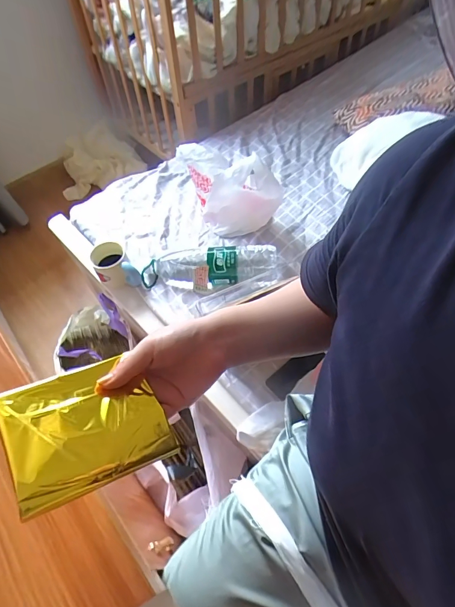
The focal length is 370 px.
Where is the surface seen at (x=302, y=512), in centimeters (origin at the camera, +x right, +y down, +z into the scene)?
(9.7, 27.1, 48.0)

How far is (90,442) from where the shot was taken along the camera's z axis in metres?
0.306

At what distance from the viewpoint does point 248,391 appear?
716 mm

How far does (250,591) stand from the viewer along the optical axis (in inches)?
18.06

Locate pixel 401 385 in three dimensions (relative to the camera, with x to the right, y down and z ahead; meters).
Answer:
(0.110, 0.052, 0.235)

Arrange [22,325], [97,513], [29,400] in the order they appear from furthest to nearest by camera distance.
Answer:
[22,325] → [97,513] → [29,400]

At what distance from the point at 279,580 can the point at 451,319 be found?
428 mm

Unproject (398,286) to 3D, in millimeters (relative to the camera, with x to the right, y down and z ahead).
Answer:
(112, -11, 243)

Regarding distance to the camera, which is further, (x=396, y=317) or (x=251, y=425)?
(x=251, y=425)

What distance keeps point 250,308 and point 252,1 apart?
3.419ft

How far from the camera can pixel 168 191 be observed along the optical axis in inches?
42.75

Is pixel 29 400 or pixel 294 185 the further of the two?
pixel 294 185

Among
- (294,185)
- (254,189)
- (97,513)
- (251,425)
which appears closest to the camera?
(97,513)

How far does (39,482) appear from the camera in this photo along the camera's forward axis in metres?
0.276

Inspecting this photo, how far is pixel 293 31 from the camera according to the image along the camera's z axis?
122.1cm

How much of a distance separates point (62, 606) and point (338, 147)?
46.24 inches

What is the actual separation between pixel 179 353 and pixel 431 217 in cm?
24.0

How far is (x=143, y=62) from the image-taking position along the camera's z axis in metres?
1.063

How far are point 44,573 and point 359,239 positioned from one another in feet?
1.247

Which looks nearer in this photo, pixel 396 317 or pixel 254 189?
pixel 396 317

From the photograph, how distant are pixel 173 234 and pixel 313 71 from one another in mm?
937

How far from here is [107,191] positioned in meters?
1.078

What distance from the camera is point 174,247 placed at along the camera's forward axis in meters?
0.964
